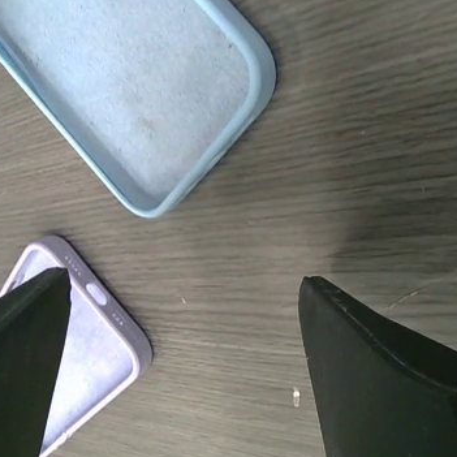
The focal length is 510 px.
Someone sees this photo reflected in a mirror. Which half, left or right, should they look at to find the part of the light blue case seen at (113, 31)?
right
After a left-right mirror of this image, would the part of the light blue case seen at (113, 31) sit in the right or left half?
right
